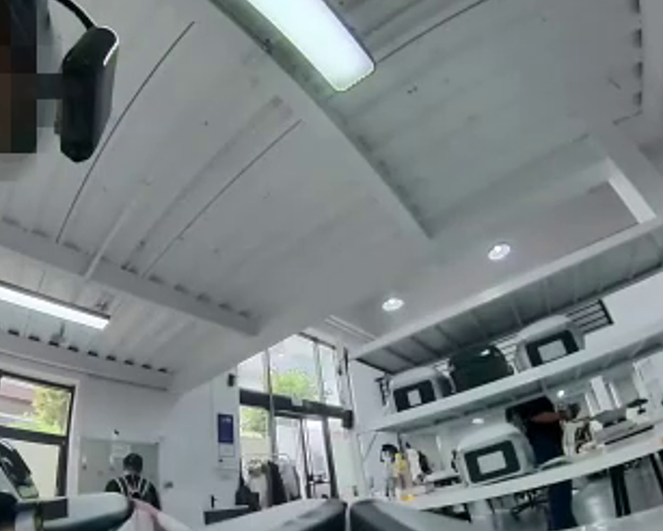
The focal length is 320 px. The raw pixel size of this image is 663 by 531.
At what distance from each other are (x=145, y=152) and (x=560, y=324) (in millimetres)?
2475

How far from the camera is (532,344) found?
1.396 meters

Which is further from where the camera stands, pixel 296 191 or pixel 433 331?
pixel 296 191

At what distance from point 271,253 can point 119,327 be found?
6.627 ft

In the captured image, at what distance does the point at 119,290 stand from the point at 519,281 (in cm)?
285.9

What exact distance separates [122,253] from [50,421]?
2.663 metres

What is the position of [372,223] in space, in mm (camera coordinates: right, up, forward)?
(321, 338, 2611)

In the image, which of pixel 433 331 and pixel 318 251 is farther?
pixel 318 251

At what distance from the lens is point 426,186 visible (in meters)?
2.378

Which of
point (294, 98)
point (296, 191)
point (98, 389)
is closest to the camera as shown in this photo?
point (294, 98)

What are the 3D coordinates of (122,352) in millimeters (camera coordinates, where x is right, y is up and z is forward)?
(-2681, -998, 3660)

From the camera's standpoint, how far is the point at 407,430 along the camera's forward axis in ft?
6.178

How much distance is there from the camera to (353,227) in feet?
8.639

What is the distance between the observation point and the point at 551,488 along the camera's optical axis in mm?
1862

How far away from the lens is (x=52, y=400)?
10.297ft

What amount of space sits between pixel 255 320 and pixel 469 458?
268.1cm

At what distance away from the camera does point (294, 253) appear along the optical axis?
2.774m

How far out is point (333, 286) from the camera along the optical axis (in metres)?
2.948

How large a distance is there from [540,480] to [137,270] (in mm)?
3123

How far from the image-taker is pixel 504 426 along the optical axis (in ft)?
4.090

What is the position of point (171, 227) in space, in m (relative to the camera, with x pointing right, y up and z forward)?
(-1.177, 0.311, 2.344)

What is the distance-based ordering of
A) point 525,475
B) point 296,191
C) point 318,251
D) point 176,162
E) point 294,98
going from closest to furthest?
point 525,475 → point 294,98 → point 176,162 → point 296,191 → point 318,251
